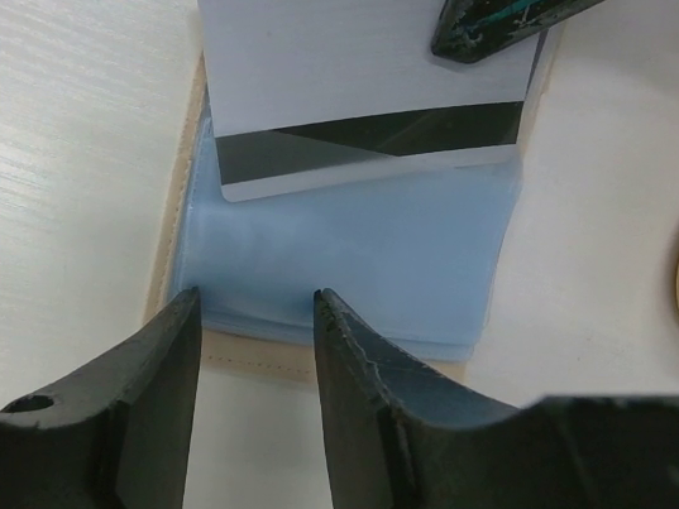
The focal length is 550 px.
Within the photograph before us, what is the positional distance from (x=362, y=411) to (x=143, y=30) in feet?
0.35

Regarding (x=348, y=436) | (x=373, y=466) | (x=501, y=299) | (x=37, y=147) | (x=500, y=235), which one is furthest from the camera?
(x=501, y=299)

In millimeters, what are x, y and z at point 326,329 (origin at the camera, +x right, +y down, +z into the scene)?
(-3, 16, 117)

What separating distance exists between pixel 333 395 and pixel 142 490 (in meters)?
0.04

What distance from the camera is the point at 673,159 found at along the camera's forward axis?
0.20 m

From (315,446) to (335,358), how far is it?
0.301ft

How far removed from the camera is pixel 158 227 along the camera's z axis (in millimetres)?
144

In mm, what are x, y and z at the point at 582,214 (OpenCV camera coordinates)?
(80, -14, 195)

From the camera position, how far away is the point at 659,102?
194 millimetres

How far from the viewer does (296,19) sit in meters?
0.14

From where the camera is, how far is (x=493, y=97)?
161 mm

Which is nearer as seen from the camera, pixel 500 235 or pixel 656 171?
pixel 500 235

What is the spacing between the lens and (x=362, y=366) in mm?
91

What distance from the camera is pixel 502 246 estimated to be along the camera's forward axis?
18.7 centimetres

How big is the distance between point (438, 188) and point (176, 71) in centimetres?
8.0

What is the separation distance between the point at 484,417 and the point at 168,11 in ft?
0.39

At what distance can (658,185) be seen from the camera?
204 millimetres

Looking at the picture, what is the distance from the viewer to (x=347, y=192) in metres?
0.15

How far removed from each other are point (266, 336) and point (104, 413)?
0.10m

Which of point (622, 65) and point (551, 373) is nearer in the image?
point (622, 65)

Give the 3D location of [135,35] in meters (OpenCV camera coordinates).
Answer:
(-0.051, -0.055, 0.129)

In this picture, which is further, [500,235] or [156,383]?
[500,235]

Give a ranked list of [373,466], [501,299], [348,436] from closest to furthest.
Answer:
1. [373,466]
2. [348,436]
3. [501,299]
